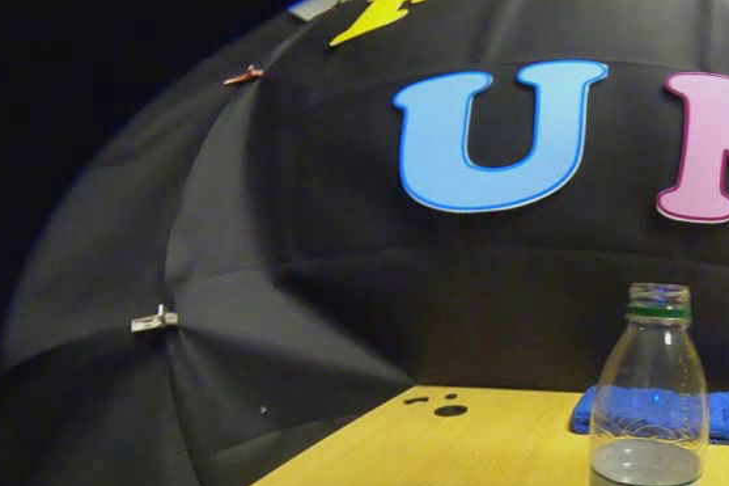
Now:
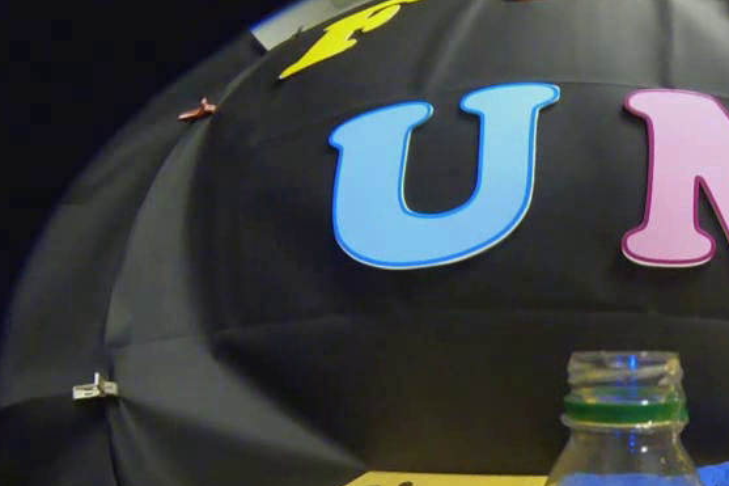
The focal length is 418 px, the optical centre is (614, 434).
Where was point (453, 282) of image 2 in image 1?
[508, 225]
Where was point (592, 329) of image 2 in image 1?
[627, 269]
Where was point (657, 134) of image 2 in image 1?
[693, 111]
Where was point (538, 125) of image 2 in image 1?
[588, 97]
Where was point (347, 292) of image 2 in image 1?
[409, 230]
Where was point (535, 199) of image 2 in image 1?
[584, 160]
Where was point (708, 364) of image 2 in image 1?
[727, 306]
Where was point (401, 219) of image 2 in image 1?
[463, 170]
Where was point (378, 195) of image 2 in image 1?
[443, 150]
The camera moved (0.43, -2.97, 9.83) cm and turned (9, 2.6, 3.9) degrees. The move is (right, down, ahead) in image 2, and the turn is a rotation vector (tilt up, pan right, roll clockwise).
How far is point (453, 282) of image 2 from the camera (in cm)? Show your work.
In image 1: (508, 225)
Lens distortion: too large to triangulate
Depth by eye ≈ 47.3 cm
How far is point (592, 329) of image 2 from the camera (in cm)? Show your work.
In image 1: (627, 269)
Lens distortion: too large to triangulate
Depth by eye ≈ 51.6 cm
